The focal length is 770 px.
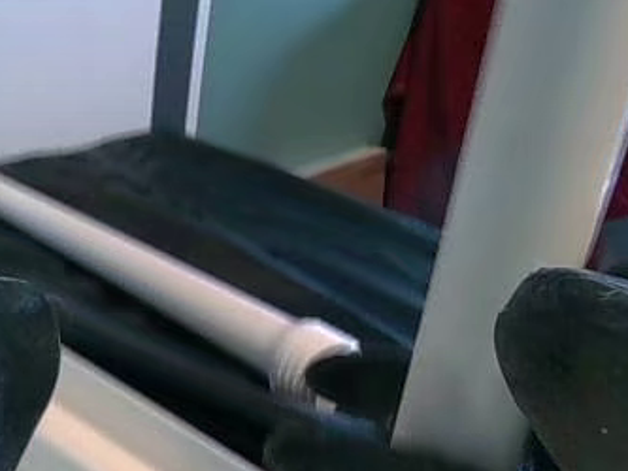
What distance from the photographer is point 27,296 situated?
0.087 meters

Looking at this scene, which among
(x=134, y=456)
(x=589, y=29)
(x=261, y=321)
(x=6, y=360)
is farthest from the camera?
(x=261, y=321)

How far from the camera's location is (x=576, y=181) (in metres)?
0.191

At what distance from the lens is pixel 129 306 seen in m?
0.458

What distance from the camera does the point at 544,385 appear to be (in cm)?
9.3

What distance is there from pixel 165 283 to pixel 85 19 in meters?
0.464

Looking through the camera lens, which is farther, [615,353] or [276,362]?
[276,362]

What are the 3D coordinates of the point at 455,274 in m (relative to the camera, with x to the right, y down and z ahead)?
(0.036, 0.010, 0.201)

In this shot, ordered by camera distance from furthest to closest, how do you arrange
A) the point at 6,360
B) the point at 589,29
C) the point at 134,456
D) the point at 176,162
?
the point at 176,162, the point at 134,456, the point at 589,29, the point at 6,360

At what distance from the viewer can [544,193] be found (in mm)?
190

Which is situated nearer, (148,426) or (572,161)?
(572,161)

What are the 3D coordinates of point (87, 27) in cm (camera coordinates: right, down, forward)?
(-24.2, -22.2, 80.9)

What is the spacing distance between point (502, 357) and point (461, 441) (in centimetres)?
11.8

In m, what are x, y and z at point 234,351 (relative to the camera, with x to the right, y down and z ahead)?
(-0.044, 0.064, 0.419)

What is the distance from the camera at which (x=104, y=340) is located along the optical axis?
0.403 meters

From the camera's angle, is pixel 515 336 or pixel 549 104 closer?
pixel 515 336

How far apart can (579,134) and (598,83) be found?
0.012m

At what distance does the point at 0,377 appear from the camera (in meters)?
0.075

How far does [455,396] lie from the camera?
210 mm

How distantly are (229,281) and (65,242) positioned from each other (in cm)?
11.1

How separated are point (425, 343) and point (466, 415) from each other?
22 mm

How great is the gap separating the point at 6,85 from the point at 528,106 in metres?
0.680

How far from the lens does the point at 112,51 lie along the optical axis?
83.8cm
